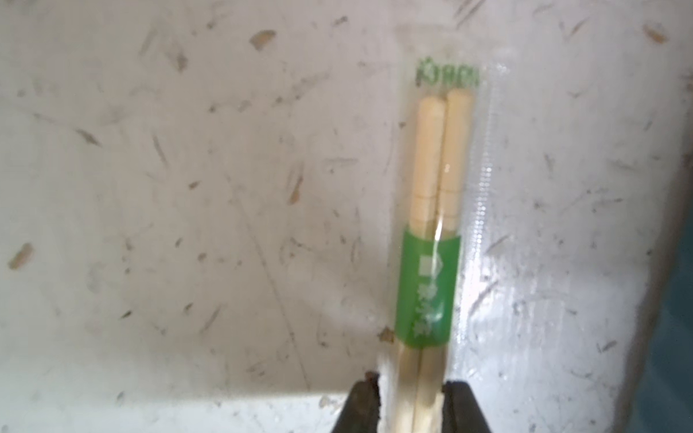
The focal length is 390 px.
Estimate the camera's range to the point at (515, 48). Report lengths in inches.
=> 2.8 inches.
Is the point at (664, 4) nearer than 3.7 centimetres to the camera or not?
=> No.
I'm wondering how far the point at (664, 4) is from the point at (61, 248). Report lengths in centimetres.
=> 13.4 centimetres.
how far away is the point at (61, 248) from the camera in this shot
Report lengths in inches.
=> 3.6 inches.
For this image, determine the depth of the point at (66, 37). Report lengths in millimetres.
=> 75 millimetres.
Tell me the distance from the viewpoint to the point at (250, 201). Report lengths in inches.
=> 3.4 inches.
